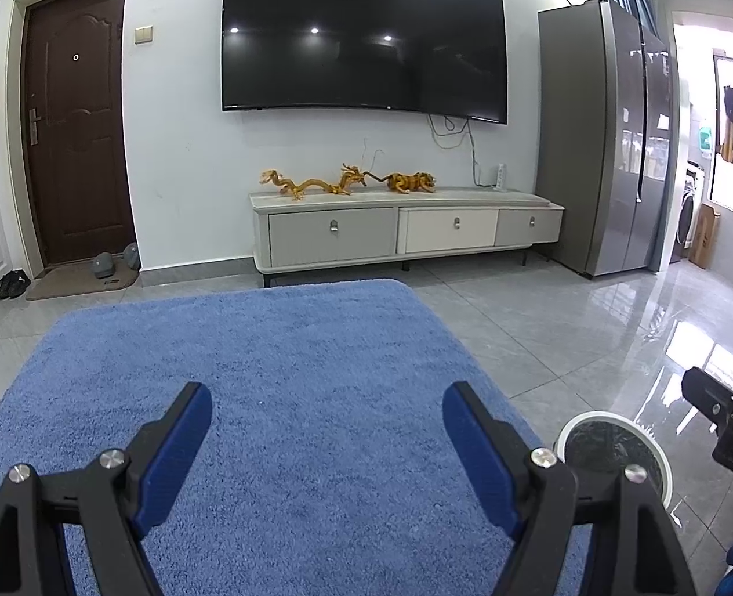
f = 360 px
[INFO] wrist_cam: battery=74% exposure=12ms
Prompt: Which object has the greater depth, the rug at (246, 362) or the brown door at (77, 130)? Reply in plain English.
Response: Of the pair the rug at (246, 362) and the brown door at (77, 130), the one farther out is the brown door.

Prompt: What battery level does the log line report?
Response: The log line reports a battery level of 74%.

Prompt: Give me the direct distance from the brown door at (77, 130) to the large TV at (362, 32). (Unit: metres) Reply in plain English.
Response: The large TV at (362, 32) lies at a distance from the brown door at (77, 130) of about 1.82 m.

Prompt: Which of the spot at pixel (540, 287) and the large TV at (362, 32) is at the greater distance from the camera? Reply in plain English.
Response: Between the large TV at (362, 32) and the spot at pixel (540, 287), the one that lies farther from the camera is the spot at pixel (540, 287).

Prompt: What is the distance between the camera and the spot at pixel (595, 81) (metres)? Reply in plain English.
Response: Along the camera's viewing axis, the spot at pixel (595, 81) is 1.47 m out.

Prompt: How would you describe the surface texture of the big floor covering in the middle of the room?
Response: soft and fluffy

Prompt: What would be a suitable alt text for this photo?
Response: Two robot grippers reach over a blue rug in a living room with a TV on the wall and golden figurines on a low cabinet.

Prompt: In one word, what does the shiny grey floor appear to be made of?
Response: Tile

